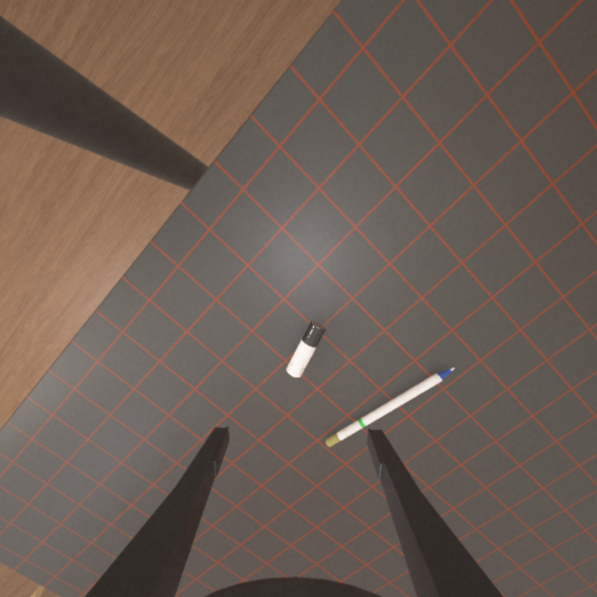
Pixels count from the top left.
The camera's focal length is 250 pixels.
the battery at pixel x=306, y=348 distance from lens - 21.0 centimetres
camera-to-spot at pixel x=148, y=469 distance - 26.3 centimetres
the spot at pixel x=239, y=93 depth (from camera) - 84.9 centimetres
